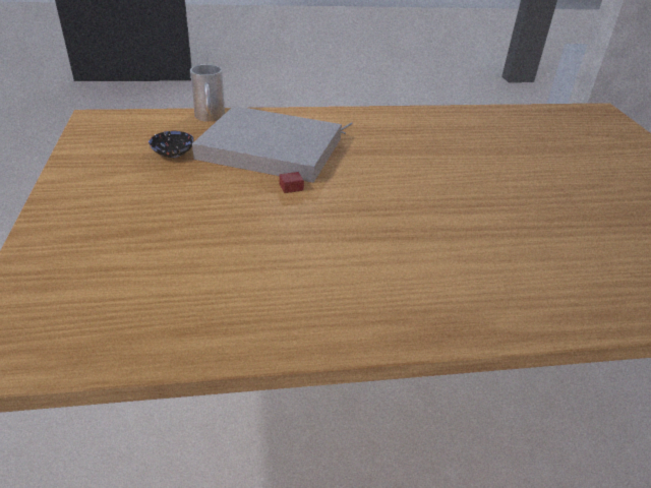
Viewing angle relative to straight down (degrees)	53
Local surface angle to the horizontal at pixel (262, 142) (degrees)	0
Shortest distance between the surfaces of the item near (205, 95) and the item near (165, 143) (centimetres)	8.7
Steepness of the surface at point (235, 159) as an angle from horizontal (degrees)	90
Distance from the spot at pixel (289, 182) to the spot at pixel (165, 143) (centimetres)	29.4
